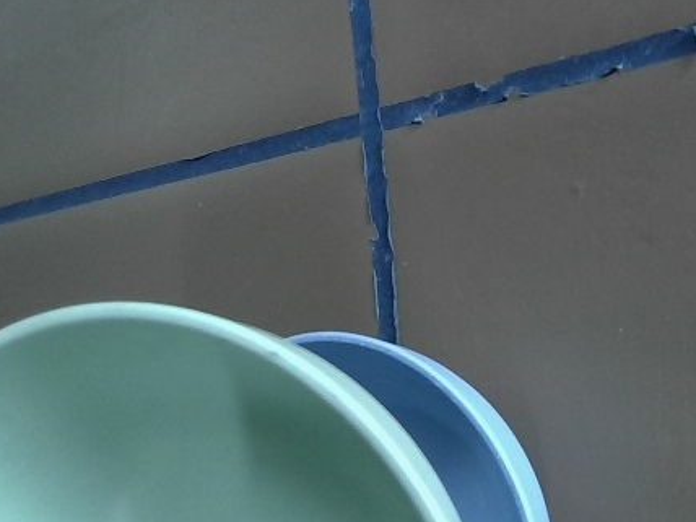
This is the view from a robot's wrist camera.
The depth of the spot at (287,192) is 32.6 centimeters.
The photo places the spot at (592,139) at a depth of 25.1 centimeters.
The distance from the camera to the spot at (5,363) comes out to 19.2 centimeters.
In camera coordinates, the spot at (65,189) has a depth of 41.0 centimeters.
